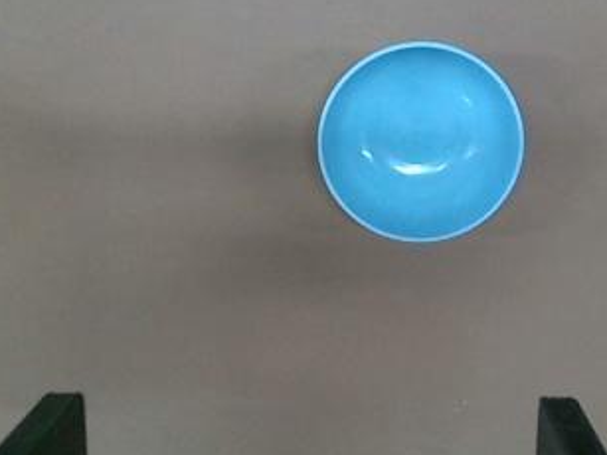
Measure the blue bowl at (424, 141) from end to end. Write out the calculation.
Real span ≈ 14.2 cm
Opposite edges: (317, 142), (524, 142)
Span in the image = 524 - 317 = 207 px
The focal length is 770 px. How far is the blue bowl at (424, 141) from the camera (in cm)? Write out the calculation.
Depth = focal length × real span / span in the image = 770 × 14.2 / 207 = 52.8 cm
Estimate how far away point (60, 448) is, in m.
0.14
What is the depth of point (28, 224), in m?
0.57
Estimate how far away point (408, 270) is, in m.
0.58
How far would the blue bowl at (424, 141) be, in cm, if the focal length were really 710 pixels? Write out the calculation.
Depth = focal length × real span / span in the image = 710 × 14.2 / 207 = 48.7 cm
